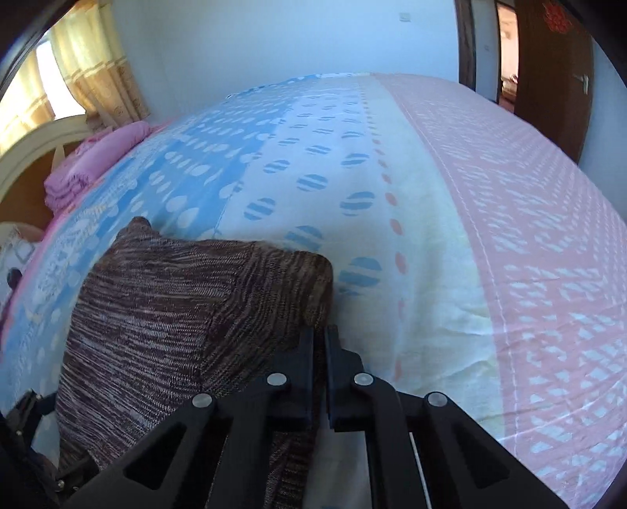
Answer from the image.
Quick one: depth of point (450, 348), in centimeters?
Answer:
The depth is 11.3 centimeters.
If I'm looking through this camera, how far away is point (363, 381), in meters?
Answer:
It's 0.073 meters away.
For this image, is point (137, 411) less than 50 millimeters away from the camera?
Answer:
no
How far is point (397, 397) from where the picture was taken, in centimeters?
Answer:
That's 6.4 centimeters.
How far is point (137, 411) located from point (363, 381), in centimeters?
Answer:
Around 12.5 centimeters.
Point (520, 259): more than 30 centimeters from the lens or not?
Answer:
no
